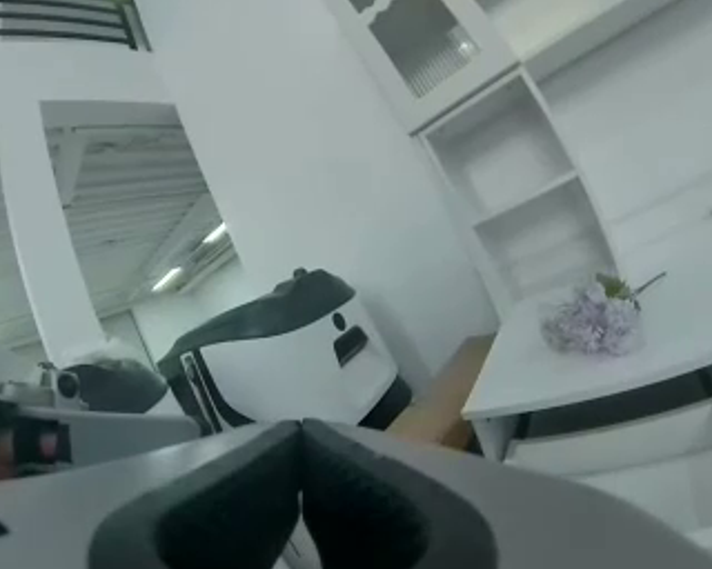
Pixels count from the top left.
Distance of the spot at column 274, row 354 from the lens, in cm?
80.2cm
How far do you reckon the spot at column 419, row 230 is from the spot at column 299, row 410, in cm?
67.0cm
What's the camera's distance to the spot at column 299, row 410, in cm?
79.5cm
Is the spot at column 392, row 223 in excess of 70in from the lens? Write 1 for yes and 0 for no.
0
